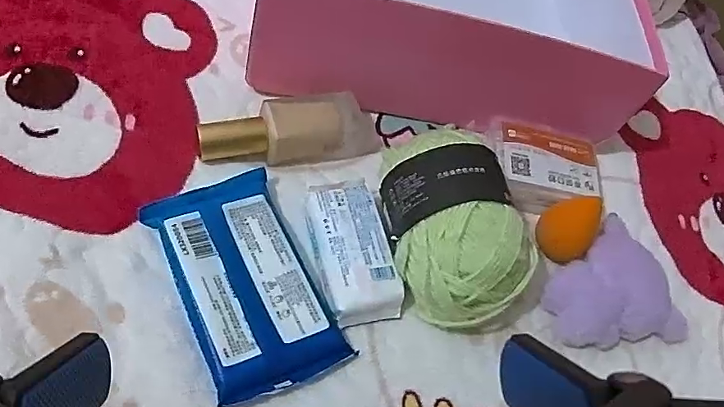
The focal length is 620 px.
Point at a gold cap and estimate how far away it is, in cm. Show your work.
Pixel: (222, 140)
Edge pixels: (199, 141), (268, 136)
Apparent span = √((268 - 199)² + (141 - 136)²) = 69 px
Actual span ≈ 4.5 cm
Distance = focal length · actual span / apparent span = 620 · 4.5 / 69 = 40.4 cm
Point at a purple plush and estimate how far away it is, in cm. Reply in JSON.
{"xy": [602, 299], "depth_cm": 38.9}
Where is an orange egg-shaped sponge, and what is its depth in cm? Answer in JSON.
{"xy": [570, 226], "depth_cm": 38.8}
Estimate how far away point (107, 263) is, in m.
0.359
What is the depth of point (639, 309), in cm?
38.7
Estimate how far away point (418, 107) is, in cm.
43.4
